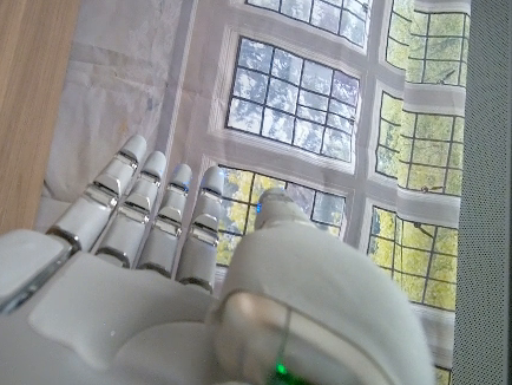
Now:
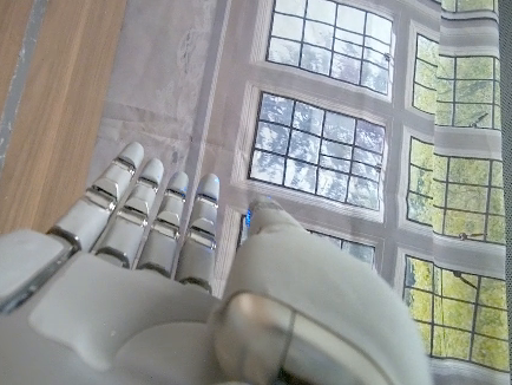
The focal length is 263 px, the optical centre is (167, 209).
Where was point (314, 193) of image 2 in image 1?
[290, 143]
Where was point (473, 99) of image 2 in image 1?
[443, 56]
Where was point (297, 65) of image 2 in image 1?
[278, 10]
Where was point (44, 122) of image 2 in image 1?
out of view
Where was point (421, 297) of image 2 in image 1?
[384, 244]
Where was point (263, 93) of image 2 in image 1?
[242, 38]
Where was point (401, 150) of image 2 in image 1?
[373, 104]
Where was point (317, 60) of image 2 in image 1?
[298, 6]
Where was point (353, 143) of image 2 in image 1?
[329, 94]
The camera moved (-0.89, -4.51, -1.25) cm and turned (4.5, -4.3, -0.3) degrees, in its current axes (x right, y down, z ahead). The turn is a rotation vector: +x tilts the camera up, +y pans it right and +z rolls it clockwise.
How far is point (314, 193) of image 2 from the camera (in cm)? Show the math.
Match in image 1: (290, 143)
Lens distortion: small, but non-square pixels can throw off triangulation
Depth by eye: about 49.4 cm
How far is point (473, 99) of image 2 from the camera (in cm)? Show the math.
Match in image 1: (443, 56)
Lens distortion: small, but non-square pixels can throw off triangulation
Depth by eye: about 58.2 cm
